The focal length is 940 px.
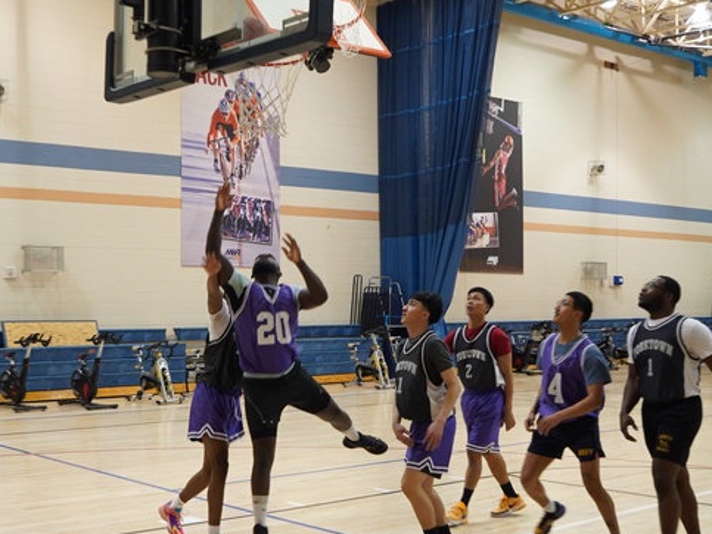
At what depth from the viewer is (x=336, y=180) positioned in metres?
20.1

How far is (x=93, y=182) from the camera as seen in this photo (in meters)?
16.1

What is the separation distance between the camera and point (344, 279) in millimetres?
20231

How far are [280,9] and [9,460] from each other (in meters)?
6.20

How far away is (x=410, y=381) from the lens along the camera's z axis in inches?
212

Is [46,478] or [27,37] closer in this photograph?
[46,478]

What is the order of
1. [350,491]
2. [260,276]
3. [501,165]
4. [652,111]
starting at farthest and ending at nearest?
1. [652,111]
2. [501,165]
3. [350,491]
4. [260,276]

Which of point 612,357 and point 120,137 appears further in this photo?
point 612,357

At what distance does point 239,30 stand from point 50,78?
1170 cm

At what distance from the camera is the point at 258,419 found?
540 cm

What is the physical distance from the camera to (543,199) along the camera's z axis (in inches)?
939

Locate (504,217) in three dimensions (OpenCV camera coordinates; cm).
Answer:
(348, -117, 2290)

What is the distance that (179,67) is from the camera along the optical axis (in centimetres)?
515

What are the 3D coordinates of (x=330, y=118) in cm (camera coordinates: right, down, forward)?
(-56, -313, 2006)

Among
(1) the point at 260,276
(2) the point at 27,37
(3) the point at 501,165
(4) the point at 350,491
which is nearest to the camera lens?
(1) the point at 260,276

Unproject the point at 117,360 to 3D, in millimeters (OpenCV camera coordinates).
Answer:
(-4002, 1568, 15480)

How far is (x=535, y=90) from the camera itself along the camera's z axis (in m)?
23.9

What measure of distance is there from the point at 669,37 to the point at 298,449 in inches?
636

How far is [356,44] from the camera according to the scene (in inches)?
643

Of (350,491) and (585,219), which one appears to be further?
(585,219)

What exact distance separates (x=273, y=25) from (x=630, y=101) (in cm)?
2320

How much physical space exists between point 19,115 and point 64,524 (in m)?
10.5

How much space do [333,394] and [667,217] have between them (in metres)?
14.3
